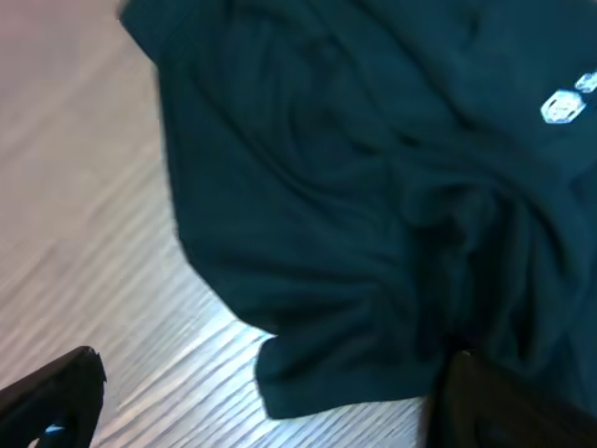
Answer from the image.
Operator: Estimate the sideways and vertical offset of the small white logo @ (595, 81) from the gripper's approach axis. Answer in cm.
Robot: 17.5 cm to the right and 5.0 cm up
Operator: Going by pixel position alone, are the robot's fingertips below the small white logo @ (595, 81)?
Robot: yes
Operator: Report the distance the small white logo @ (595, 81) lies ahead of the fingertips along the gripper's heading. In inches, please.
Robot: 6.3 in
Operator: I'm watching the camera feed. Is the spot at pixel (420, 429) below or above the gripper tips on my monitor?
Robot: below
